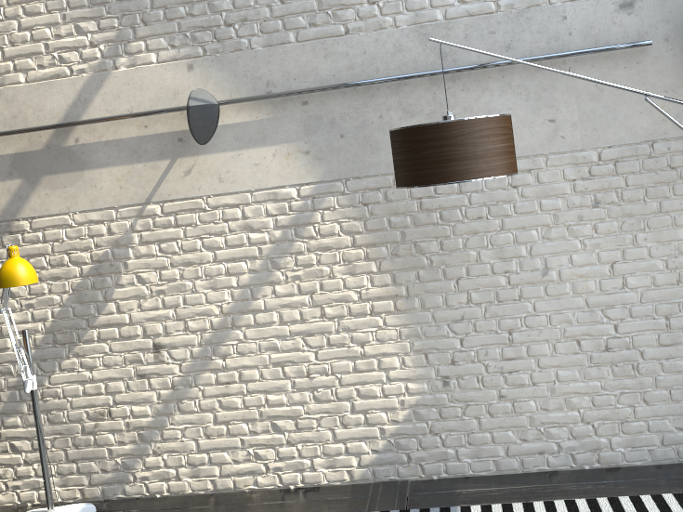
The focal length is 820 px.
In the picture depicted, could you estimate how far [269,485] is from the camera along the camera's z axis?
483 centimetres

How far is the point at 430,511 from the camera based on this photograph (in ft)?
14.0

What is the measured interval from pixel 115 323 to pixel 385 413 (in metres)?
1.65

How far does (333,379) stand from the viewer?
4.71m

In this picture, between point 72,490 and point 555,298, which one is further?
point 72,490

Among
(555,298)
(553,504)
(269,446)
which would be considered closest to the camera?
(553,504)

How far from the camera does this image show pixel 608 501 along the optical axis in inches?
163

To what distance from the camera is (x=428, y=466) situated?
185 inches

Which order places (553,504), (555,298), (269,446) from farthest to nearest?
1. (269,446)
2. (555,298)
3. (553,504)

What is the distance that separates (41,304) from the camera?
16.0 feet

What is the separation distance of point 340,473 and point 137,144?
2209mm

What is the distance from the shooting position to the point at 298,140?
457 cm

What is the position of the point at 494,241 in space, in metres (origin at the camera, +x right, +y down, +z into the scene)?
(0.83, -0.08, 4.50)

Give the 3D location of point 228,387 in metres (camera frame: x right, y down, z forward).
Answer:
(-0.65, 0.76, 4.79)

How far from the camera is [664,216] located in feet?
14.4

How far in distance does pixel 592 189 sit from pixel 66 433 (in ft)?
11.0

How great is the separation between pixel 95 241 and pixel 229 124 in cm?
106

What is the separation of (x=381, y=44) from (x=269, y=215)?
1139 millimetres

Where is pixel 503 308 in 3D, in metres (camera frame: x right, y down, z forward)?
(0.88, 0.28, 4.54)

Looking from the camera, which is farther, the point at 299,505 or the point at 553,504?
the point at 299,505

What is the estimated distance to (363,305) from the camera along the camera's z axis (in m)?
4.64

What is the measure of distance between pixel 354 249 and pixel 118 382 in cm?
161

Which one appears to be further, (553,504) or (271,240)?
(271,240)
